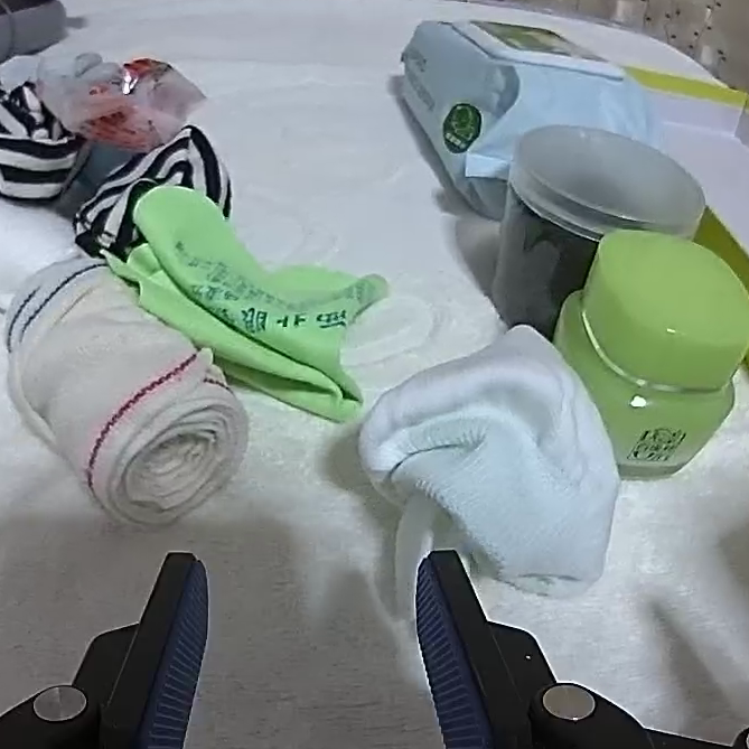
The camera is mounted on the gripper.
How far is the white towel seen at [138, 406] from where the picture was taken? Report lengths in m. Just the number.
0.151

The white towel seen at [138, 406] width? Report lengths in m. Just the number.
0.042

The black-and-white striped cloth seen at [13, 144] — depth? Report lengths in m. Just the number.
0.212

